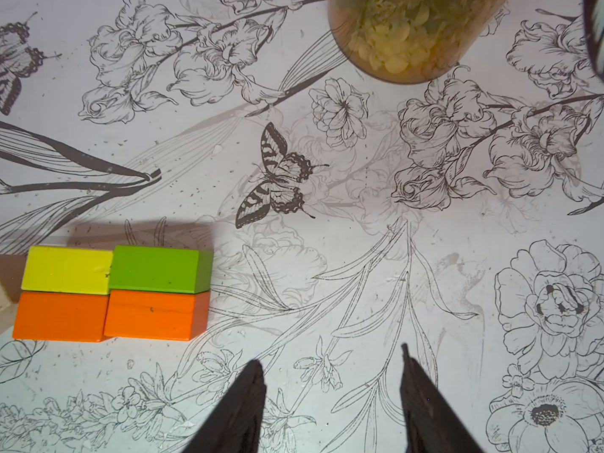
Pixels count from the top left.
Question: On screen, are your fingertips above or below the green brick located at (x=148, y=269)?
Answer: Below

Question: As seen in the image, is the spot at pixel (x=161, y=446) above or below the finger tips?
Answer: Below

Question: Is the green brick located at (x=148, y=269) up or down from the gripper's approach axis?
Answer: Down

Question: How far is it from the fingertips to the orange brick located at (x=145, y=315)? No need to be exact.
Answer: 0.17 m

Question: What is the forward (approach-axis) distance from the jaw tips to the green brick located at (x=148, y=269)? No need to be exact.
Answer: 0.10 m

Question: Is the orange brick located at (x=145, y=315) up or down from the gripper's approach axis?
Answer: Down

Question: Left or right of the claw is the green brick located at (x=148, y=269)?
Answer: Left

